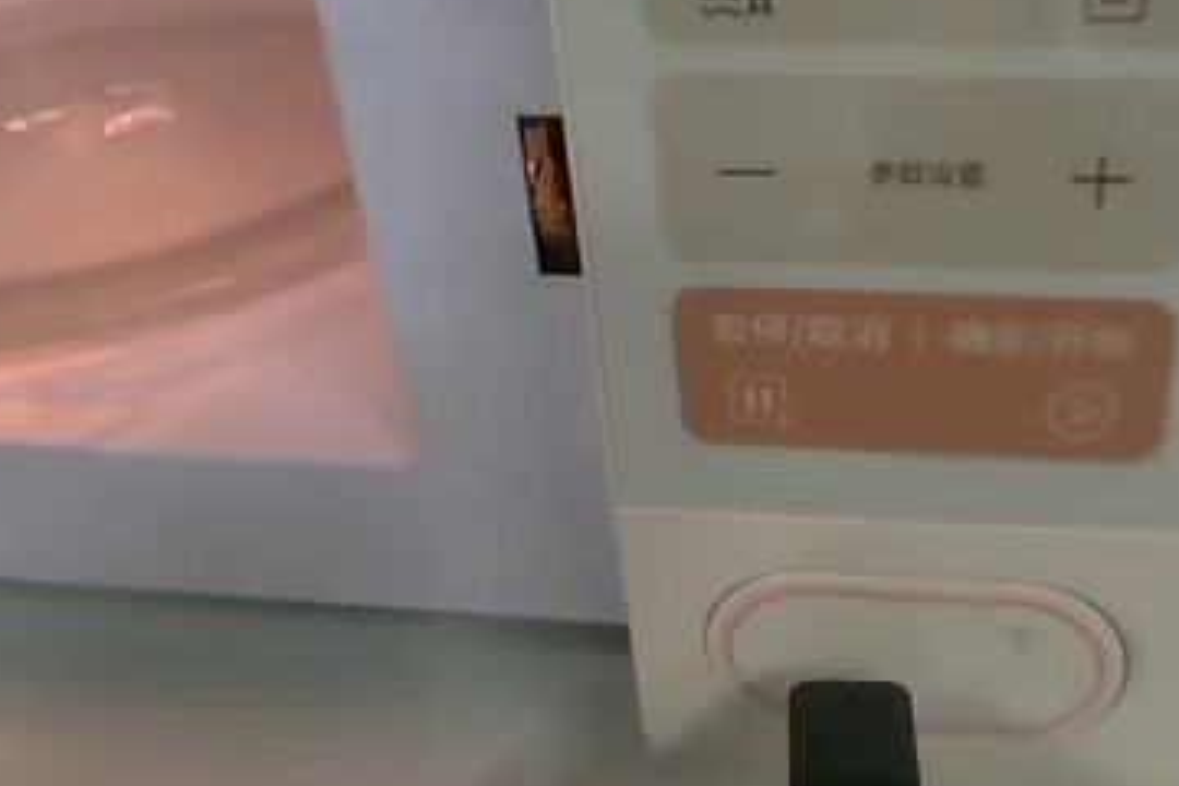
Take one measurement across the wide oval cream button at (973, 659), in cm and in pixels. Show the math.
Physical span ≈ 5.8 cm
Edges: (708, 644), (1126, 668)
Span in pixels = √((1126 − 708)² + (668 − 644)²) = 419 px
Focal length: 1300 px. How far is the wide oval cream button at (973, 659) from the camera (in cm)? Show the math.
Distance from the camera = focal length × physical span / span in pixels = 1300 × 5.8 / 419 = 18.0 cm
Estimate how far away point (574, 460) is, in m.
0.19
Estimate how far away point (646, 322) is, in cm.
15.7
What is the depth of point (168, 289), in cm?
26.0
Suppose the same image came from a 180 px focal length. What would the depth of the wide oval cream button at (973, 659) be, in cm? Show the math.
Distance from the camera = focal length × physical span / span in pixels = 180 × 5.8 / 419 = 2.5 cm
